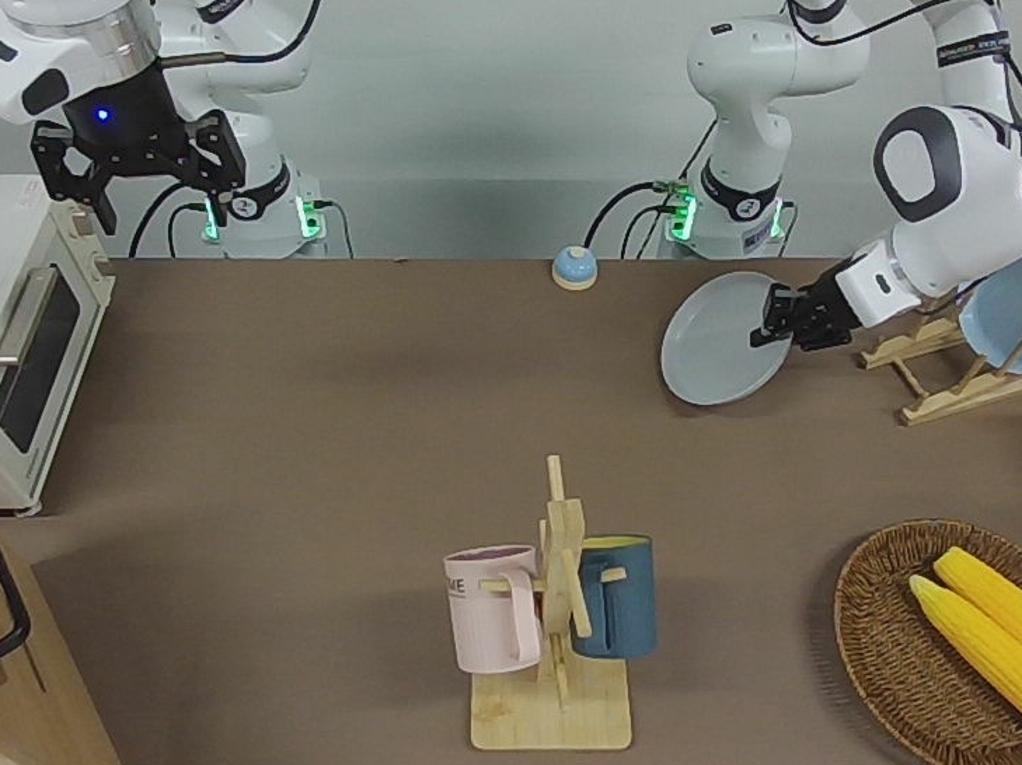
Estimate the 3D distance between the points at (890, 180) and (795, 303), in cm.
17.2
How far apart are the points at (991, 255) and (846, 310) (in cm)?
15.7
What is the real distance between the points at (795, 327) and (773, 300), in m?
0.051
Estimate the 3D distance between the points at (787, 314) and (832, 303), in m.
0.079
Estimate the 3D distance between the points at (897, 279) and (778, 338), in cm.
19.5
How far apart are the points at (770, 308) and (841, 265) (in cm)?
9.0
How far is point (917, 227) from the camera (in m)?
0.852
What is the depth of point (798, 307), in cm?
97.9
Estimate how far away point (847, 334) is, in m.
1.022
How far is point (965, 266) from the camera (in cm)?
83.1
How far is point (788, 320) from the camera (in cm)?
101.3
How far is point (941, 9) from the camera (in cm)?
88.2
